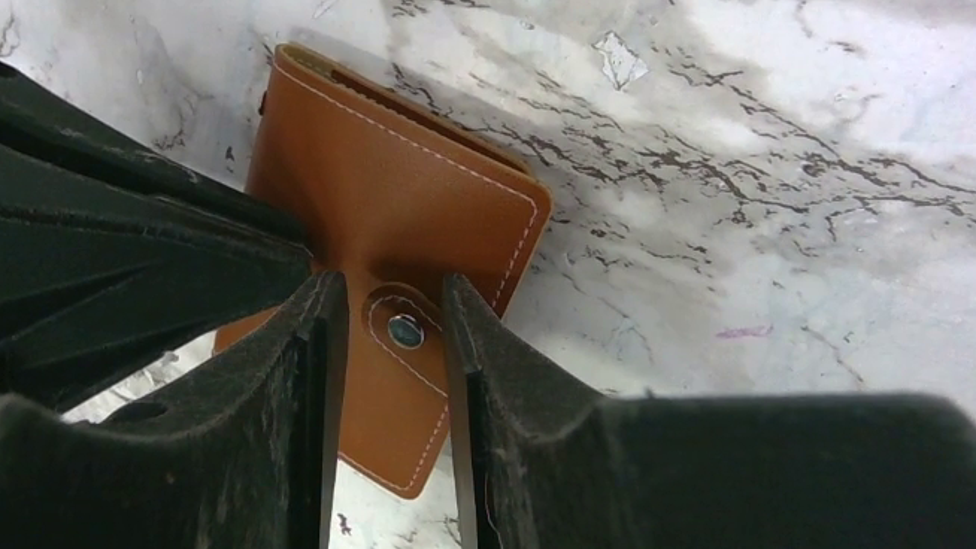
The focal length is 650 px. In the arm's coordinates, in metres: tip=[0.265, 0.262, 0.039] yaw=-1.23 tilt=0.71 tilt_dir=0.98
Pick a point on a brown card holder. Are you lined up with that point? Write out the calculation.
Brown card holder: at (423, 206)
Spot straight below the gripper: (410, 272)
Offset right in the image ≈ 0.004 m
Offset up in the image ≈ 0.018 m
Image right, in the arm's axes = (cos(yaw), sin(yaw)) = (cos(-1.23), sin(-1.23)) = (0.334, -0.942)
Image up, in the arm's axes = (-sin(yaw), cos(yaw)) = (0.942, 0.334)
Move = offset right · image right + offset up · image up = 0.004 · (0.334, -0.942) + 0.018 · (0.942, 0.334) = (0.018, 0.002) m
New position = tip + move = (0.265, 0.262) + (0.018, 0.002) = (0.283, 0.264) m
Length of the move = √(0.018² + 0.002²) = 0.018 m
Lined up (within 0.02 m)? 0.018 < 0.02, so yes
